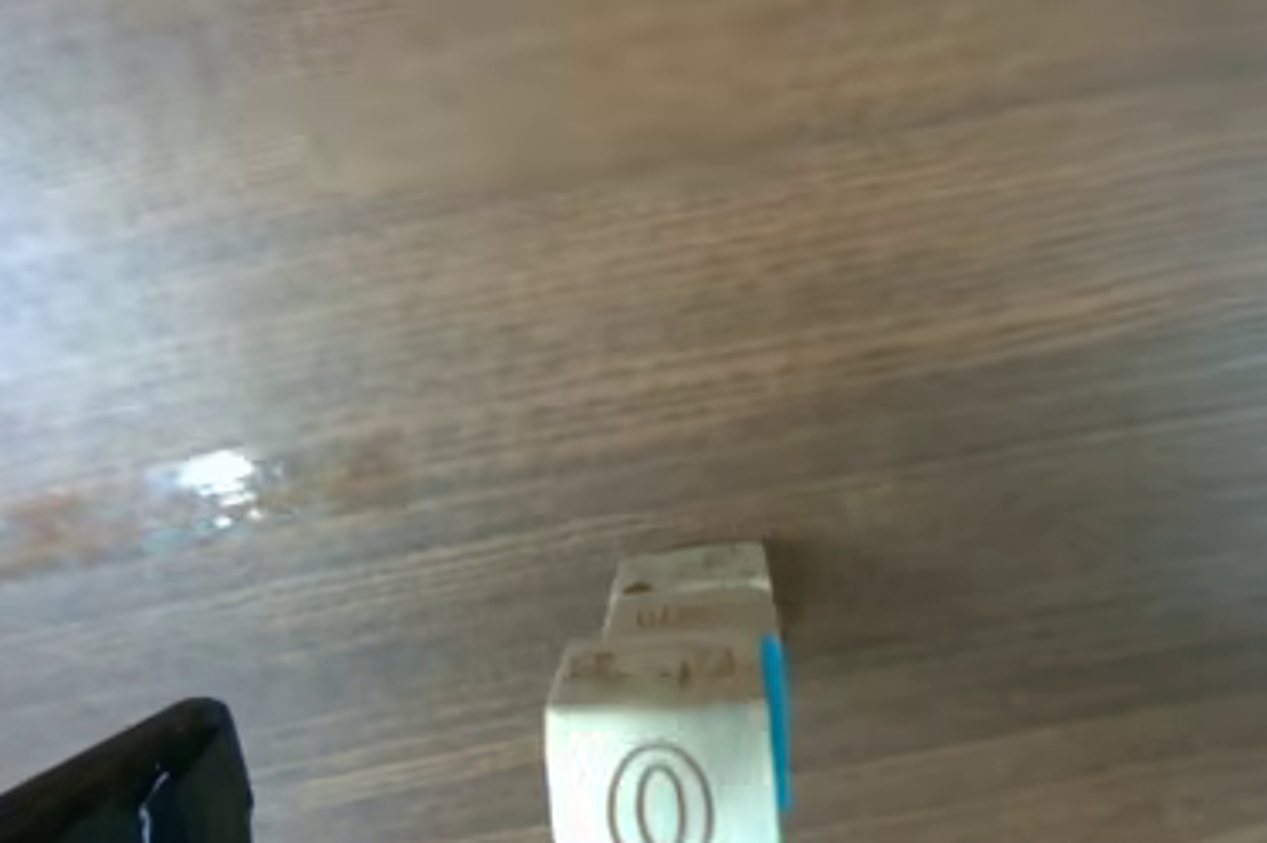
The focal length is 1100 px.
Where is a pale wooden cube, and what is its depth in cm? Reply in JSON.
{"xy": [662, 766], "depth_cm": 14.6}
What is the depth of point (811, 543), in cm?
23.8
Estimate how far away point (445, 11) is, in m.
0.225
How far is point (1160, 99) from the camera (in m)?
0.235
